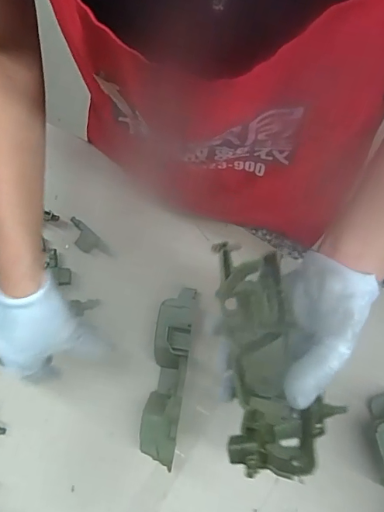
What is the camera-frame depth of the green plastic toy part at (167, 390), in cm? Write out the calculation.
Edges: (183, 288), (155, 461)
Actual size across the line of sight ≈ 19.9 cm
Size in the image = √((183 − 155)² + (461 − 288)²) = 175 px
Focal length ≈ 440 px
Distance = focal length × actual size / size in the image = 440 × 19.9 / 175 = 50.0 cm
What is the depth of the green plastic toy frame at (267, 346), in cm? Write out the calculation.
Edges: (273, 251), (289, 479)
Actual size across the line of sight ≈ 18.1 cm
Size in the image = √((289 − 273)² + (479 − 251)²) = 229 px
Distance = focal length × actual size / size in the image = 440 × 18.1 / 229 = 34.8 cm
